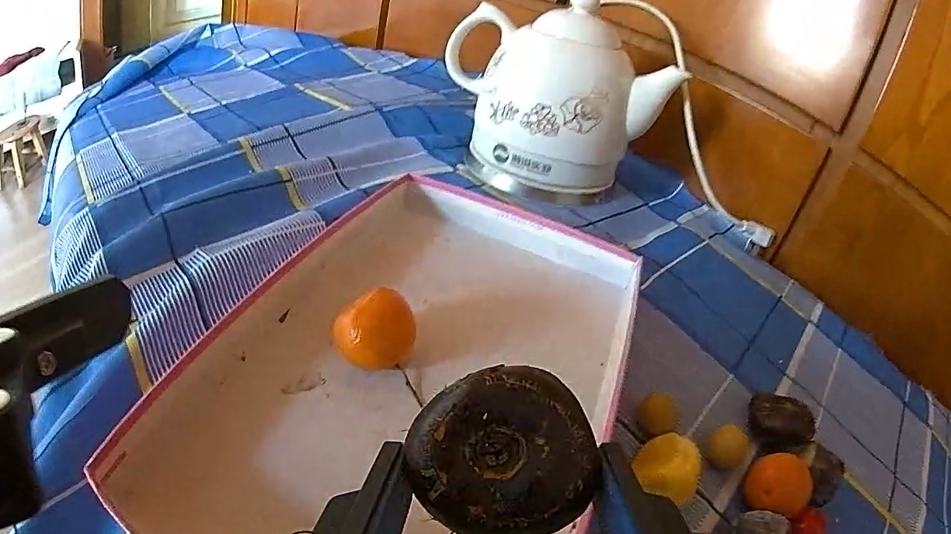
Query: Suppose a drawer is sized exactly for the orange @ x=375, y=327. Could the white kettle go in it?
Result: no
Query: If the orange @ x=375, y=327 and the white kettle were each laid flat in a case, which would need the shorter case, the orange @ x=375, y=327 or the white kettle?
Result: the orange
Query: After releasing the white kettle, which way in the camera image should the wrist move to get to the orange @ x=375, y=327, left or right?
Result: left
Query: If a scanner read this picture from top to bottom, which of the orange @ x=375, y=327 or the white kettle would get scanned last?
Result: the orange
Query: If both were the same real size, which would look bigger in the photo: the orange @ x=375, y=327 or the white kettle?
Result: the orange
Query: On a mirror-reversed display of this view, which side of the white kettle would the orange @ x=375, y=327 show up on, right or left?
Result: right
